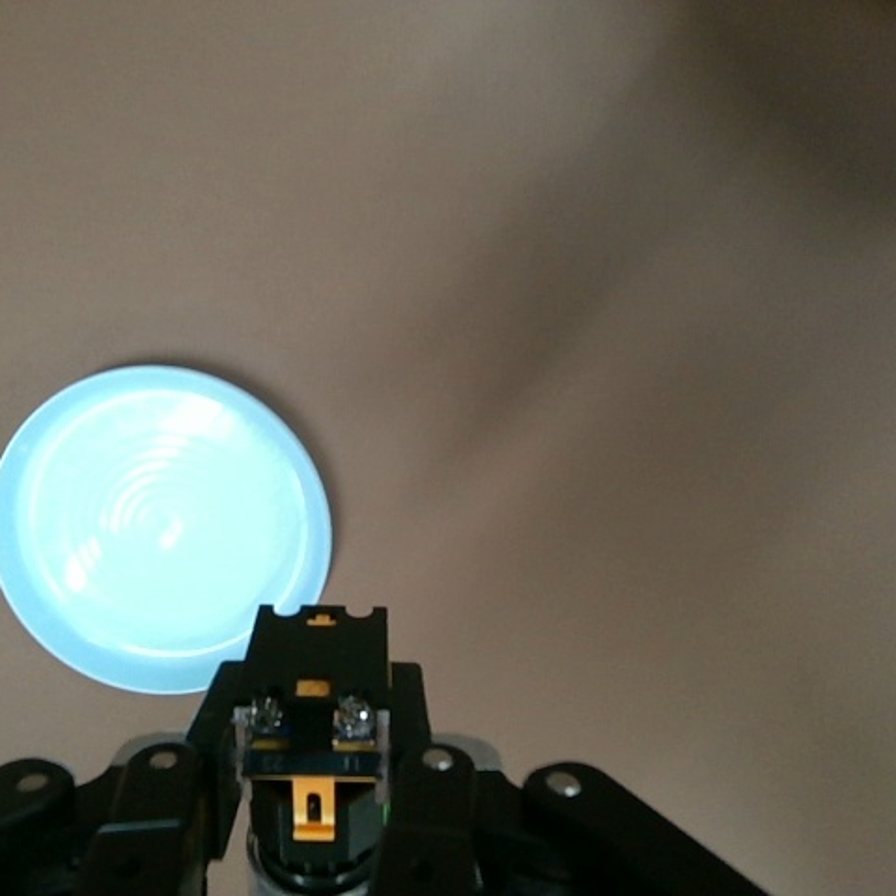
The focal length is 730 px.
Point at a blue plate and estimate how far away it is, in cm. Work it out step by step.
Pixel: (159, 504)
Endpoints: (22, 623), (283, 423)
Size in pixels = √((283 - 22)² + (623 - 423)²) = 329 px
Actual size ≈ 18.2 cm
Distance = focal length × actual size / size in pixels = 730 × 18.2 / 329 = 40.4 cm
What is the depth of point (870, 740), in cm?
44.3
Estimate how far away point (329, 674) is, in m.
0.139
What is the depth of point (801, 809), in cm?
45.3
